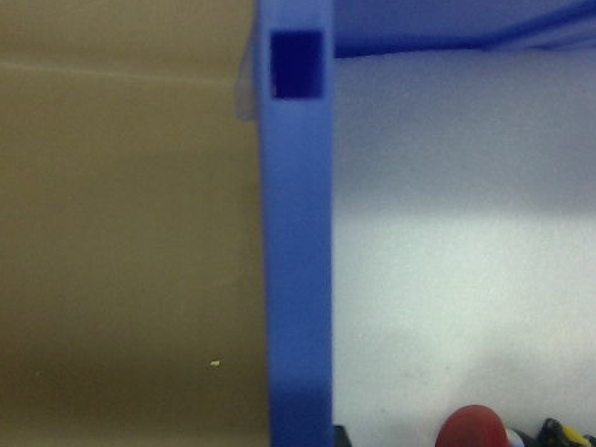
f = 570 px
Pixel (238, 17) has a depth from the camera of 0.292 m.
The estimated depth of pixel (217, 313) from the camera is 0.321 m.
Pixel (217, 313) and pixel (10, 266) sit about 0.116 m from each other.
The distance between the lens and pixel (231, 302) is 0.320 m.
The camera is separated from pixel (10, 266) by 0.304 m.
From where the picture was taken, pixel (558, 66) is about 0.314 m away.
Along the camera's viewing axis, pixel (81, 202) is 0.301 m out.
